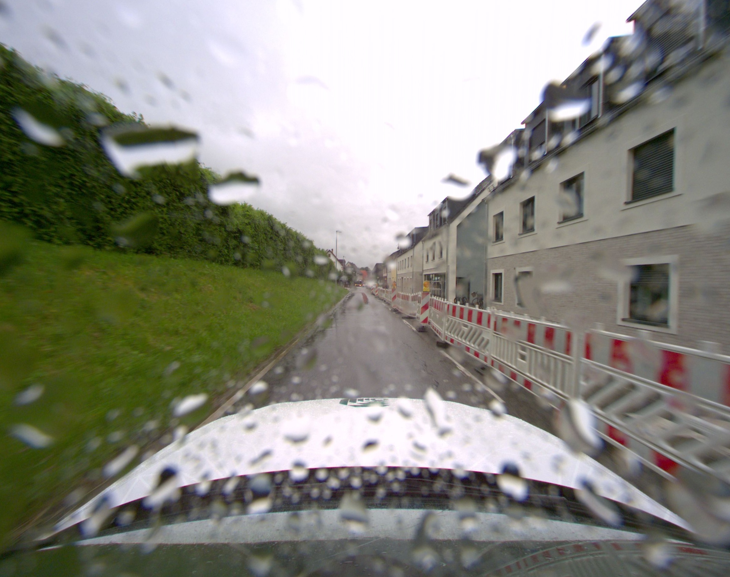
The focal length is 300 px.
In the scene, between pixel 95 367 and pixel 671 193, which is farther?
pixel 671 193

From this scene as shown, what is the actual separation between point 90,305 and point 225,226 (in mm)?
9646

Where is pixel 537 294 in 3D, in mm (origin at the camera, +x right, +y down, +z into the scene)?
(6397, 215, 11244)

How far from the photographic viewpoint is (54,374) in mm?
2960

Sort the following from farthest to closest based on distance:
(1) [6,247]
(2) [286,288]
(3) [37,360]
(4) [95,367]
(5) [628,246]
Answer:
(2) [286,288], (5) [628,246], (1) [6,247], (4) [95,367], (3) [37,360]

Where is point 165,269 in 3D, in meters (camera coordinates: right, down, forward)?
(-4.68, -0.43, 6.91)

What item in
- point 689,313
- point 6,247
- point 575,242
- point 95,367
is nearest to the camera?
point 95,367

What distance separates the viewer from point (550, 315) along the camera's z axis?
1048cm

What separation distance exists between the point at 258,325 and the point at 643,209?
9.71 meters

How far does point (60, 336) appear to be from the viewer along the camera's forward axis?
3479 millimetres

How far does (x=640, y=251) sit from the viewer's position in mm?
7155

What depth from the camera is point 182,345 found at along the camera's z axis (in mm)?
4674

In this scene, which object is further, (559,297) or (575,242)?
(559,297)

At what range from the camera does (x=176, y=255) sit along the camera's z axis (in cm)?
1000

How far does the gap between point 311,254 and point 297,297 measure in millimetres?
18478

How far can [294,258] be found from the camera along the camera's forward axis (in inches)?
1014

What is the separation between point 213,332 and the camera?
19.1ft

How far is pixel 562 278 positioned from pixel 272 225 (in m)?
15.9

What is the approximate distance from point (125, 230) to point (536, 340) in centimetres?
920

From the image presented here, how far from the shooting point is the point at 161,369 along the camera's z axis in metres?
3.89

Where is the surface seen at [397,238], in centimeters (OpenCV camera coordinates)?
(183, -281, 1689)

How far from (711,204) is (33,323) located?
10792mm

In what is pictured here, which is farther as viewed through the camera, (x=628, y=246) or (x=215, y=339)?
(x=628, y=246)
